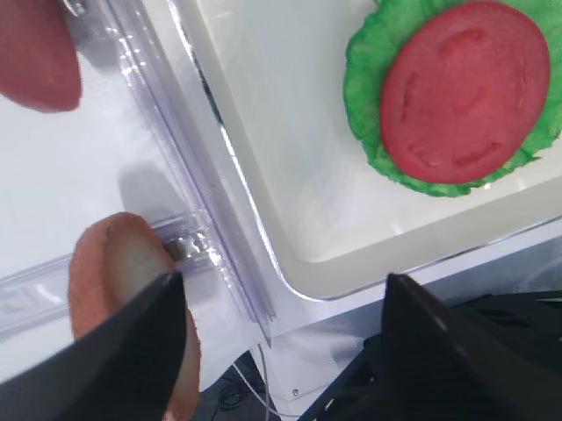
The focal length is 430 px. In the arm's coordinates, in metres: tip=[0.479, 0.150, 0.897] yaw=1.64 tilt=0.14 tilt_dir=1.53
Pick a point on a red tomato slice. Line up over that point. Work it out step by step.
Red tomato slice: pixel (465, 91)
Spot straight below the gripper: (252, 161)
Offset right in the image ≈ 0.095 m
Offset up in the image ≈ 0.039 m
Image right, in the arm's axes = (cos(yaw), sin(yaw)) = (cos(1.64), sin(1.64)) = (-0.069, 0.998)
Image up, in the arm's axes = (-sin(yaw), cos(yaw)) = (-0.998, -0.069)
Move = offset right · image right + offset up · image up = 0.095 · (-0.069, 0.998) + 0.039 · (-0.998, -0.069) = (-0.045, 0.092) m
Target = tip + move = (0.479, 0.150) + (-0.045, 0.092) = (0.434, 0.242) m
Distance to move = √((-0.045)² + 0.092²) = 0.102 m
Lined up to begin with (within 0.02 m)? 0.102 ≥ 0.02, so no
